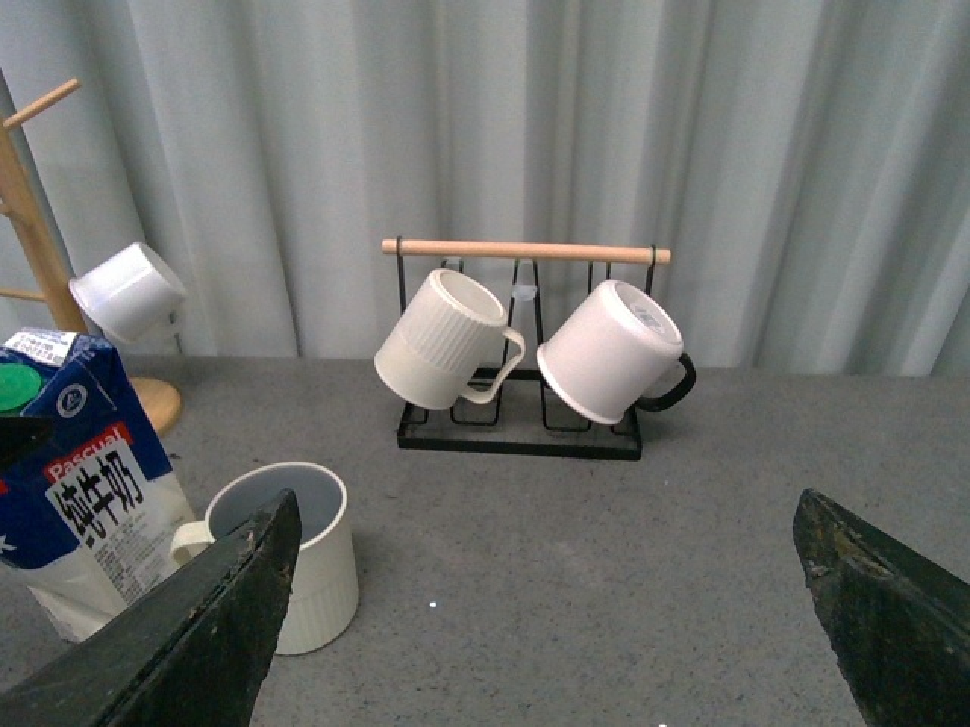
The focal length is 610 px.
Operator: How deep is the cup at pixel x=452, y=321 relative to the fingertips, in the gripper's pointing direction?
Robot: Around 356mm to go.
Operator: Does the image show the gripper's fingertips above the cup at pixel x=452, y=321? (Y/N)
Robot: N.
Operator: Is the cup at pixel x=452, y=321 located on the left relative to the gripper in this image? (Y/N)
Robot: Y
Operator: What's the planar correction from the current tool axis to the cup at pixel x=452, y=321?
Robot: Move 36mm left and 135mm down.
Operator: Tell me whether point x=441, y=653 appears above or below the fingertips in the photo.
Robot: In the photo, point x=441, y=653 is below the fingertips.
